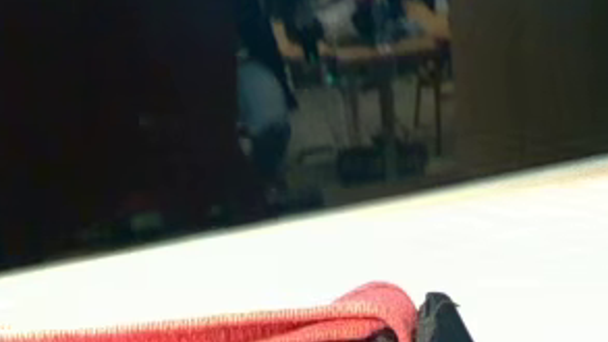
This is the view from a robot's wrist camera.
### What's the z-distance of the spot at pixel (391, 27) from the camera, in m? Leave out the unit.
0.640

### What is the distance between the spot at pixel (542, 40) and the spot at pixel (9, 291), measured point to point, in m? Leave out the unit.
0.561

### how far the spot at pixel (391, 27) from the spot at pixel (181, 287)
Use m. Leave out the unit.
0.318

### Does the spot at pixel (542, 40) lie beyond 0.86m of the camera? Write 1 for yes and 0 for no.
0

